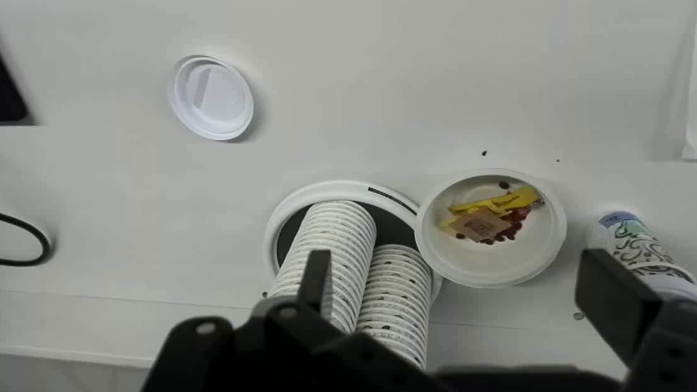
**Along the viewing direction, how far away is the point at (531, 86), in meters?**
0.441

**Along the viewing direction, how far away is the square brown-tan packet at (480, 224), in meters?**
0.507

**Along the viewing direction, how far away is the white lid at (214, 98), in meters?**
0.518

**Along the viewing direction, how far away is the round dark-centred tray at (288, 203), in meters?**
0.544

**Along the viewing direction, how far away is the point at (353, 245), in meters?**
0.474

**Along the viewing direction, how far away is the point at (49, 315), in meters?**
0.799

